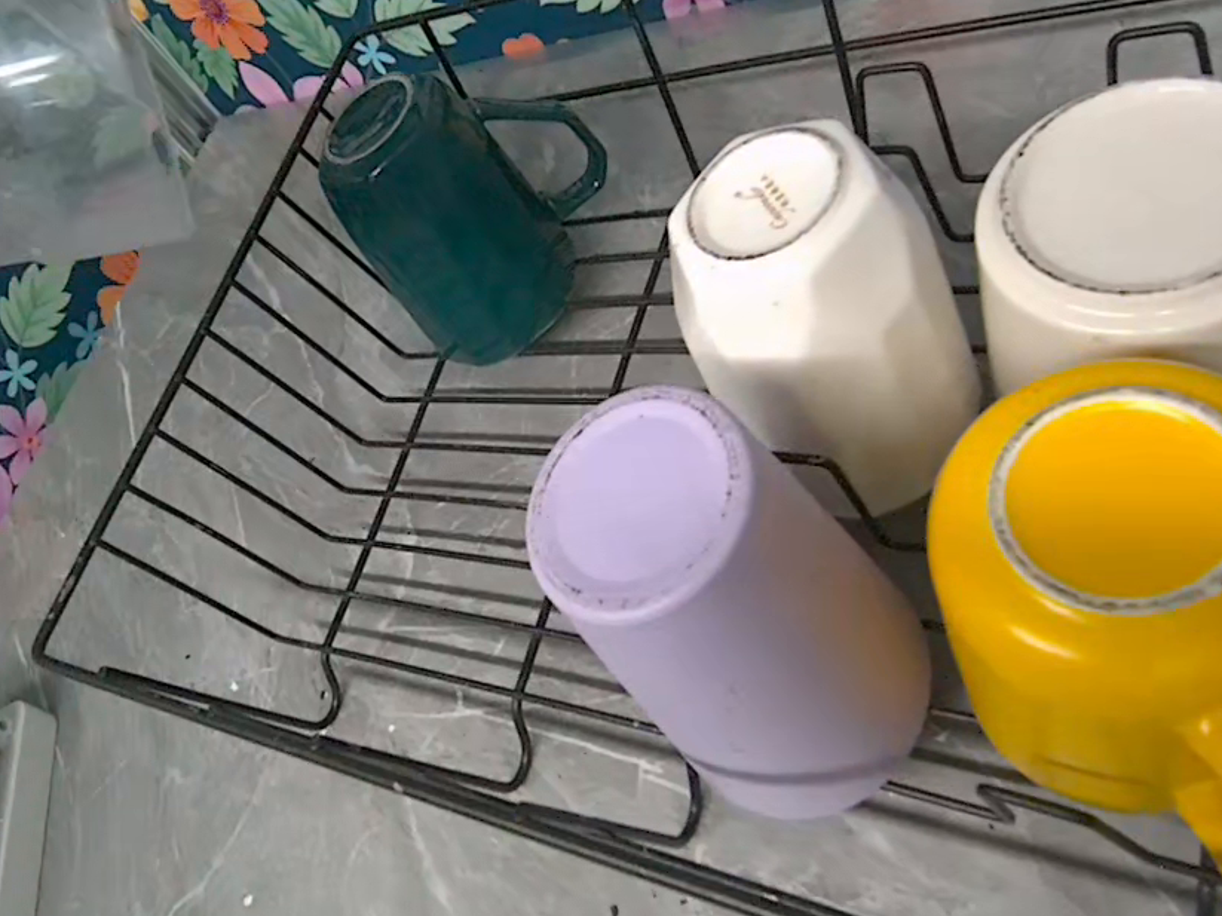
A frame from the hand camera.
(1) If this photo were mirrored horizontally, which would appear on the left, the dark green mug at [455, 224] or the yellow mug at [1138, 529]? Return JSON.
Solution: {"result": "the yellow mug"}
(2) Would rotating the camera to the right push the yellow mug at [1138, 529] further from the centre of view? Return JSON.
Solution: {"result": "no"}
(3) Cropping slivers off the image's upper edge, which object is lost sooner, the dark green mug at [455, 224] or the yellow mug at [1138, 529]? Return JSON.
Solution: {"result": "the dark green mug"}
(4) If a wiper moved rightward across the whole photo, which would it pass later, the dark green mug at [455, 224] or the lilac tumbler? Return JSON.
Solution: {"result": "the lilac tumbler"}
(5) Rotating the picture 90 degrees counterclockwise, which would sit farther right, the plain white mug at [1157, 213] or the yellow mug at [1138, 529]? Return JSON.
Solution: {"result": "the yellow mug"}
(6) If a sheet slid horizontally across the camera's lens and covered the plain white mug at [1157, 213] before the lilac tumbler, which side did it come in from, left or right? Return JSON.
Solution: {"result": "right"}
